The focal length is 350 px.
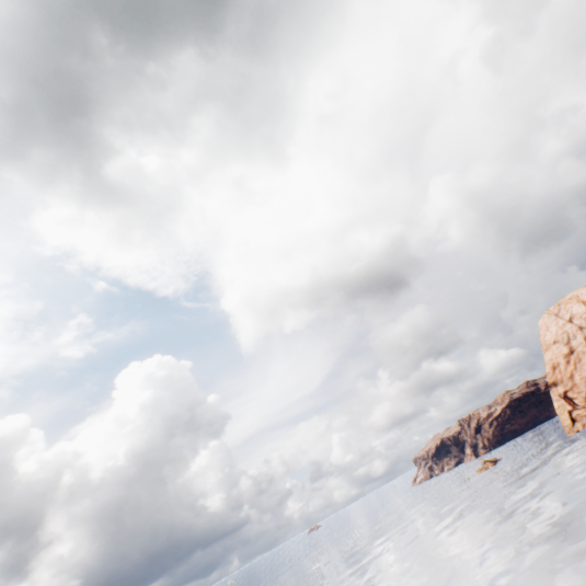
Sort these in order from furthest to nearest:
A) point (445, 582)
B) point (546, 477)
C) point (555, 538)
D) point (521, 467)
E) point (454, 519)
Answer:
point (521, 467) → point (454, 519) → point (546, 477) → point (445, 582) → point (555, 538)

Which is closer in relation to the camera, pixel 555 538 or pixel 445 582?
pixel 555 538

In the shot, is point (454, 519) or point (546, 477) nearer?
point (546, 477)

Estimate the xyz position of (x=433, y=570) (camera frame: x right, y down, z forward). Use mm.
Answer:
(18759, 36239, 46790)

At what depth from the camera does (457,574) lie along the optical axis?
40.9 m

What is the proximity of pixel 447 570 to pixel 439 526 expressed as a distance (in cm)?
2771

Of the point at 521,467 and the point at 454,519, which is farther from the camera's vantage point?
the point at 521,467

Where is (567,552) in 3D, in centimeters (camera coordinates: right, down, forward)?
(2481, 2311, 3116)

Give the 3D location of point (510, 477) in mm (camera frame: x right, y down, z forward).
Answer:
(46648, 38690, 73667)

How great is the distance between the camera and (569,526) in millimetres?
35967

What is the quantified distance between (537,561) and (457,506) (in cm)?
4918

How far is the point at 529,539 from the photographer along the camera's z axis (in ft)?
126

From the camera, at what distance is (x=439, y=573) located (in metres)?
44.3

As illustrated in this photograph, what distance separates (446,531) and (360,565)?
23.1 meters

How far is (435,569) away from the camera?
153ft

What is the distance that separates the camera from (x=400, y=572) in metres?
54.1

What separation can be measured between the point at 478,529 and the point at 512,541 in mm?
13263

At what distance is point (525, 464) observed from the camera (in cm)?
7692

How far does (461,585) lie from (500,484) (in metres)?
44.6

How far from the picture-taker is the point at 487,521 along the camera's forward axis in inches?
2088

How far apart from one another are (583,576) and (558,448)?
6069cm

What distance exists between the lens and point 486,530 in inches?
1948

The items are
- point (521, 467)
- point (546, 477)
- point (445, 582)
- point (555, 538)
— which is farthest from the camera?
point (521, 467)
